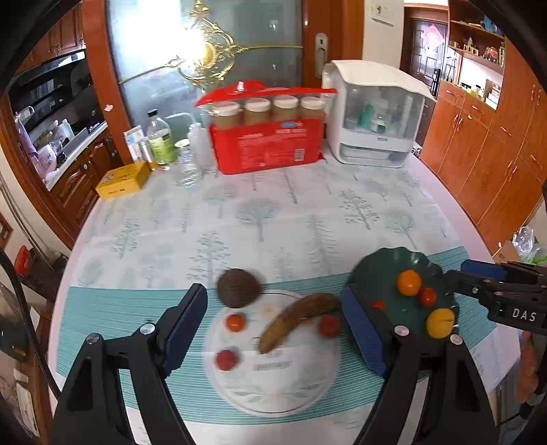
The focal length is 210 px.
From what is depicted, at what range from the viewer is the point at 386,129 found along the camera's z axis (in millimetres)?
459

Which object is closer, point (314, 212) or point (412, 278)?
point (412, 278)

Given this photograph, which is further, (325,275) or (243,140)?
(243,140)

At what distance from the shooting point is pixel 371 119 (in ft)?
1.506

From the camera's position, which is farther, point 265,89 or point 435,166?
point 435,166

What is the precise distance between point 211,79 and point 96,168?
1.407 metres

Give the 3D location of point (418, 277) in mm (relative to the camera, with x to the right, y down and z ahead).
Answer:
(250, 78, 289)

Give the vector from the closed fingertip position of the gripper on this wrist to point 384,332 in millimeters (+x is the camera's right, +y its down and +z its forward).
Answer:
(46, 6, -61)

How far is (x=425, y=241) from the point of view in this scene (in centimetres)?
38.0

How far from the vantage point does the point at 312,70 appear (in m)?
0.504

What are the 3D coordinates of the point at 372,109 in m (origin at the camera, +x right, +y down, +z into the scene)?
(0.264, -0.323, 0.440)

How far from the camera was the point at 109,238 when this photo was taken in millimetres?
419

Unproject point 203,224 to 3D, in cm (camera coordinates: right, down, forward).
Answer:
(-14.8, -1.7, 43.6)

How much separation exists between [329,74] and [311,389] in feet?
2.306

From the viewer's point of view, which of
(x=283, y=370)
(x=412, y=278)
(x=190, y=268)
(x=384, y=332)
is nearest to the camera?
(x=384, y=332)

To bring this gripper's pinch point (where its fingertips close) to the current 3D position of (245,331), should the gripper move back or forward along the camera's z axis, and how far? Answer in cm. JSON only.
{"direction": "forward", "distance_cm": 16.3}

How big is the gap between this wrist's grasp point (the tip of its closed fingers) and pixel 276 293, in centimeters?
21.3

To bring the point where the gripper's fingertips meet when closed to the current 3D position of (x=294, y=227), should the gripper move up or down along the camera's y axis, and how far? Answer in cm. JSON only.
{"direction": "up", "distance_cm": 4.3}

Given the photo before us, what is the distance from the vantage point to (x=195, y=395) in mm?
224

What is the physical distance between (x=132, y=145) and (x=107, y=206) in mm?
219

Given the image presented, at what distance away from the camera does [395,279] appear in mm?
322

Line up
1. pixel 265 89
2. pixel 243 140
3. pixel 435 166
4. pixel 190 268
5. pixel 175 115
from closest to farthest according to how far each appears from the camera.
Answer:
1. pixel 190 268
2. pixel 265 89
3. pixel 243 140
4. pixel 175 115
5. pixel 435 166

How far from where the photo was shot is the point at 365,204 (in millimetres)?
456

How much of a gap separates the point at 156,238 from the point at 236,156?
0.894 feet

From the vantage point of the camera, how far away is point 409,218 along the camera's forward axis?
1.394 ft

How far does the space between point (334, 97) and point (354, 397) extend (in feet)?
2.061

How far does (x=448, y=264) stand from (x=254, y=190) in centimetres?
48.9
